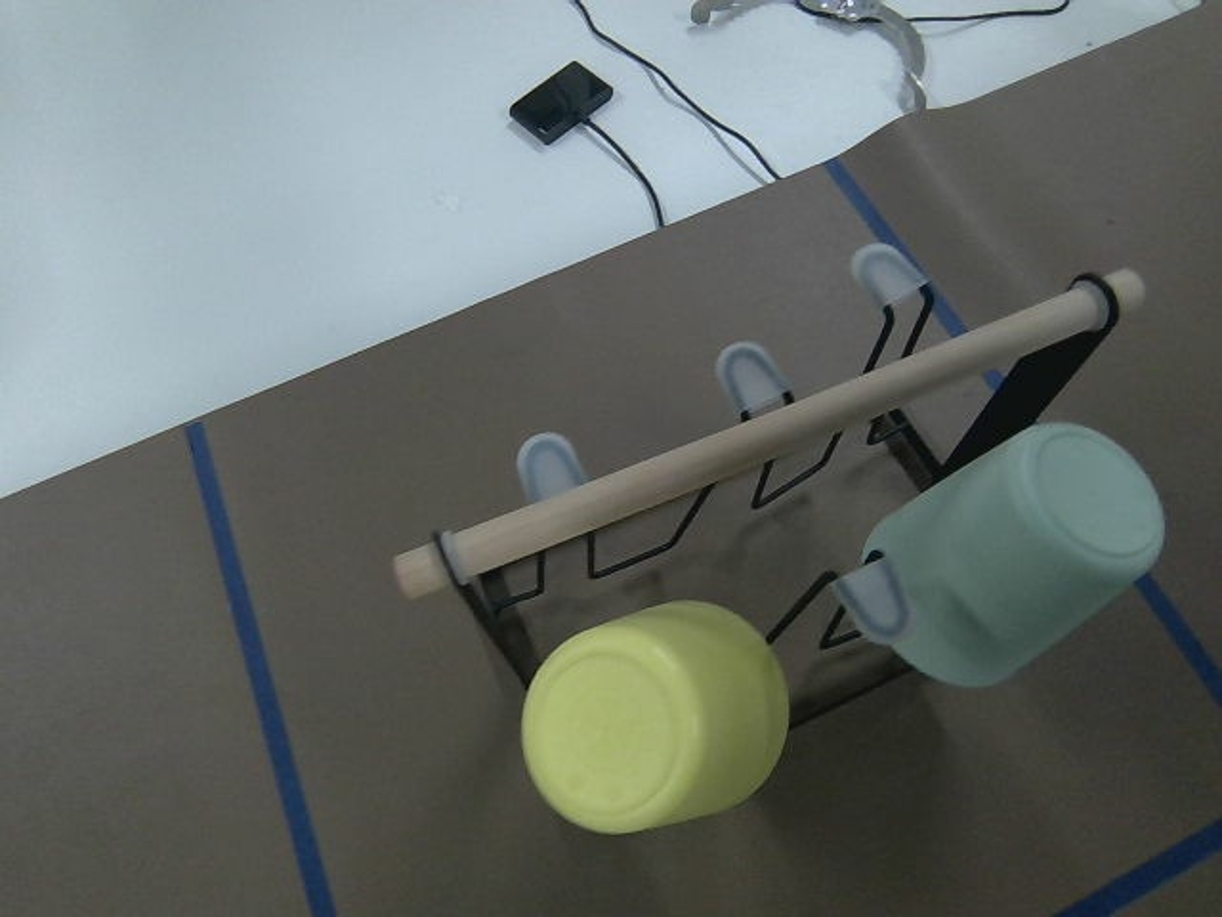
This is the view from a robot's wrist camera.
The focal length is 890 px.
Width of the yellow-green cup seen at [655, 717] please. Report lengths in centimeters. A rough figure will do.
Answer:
6 centimeters
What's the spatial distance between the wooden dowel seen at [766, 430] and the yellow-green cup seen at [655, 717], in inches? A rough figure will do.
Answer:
I get 4 inches.
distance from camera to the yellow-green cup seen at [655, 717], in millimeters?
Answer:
The yellow-green cup seen at [655, 717] sits about 254 millimeters away.
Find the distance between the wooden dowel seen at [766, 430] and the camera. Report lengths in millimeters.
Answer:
Around 273 millimeters.
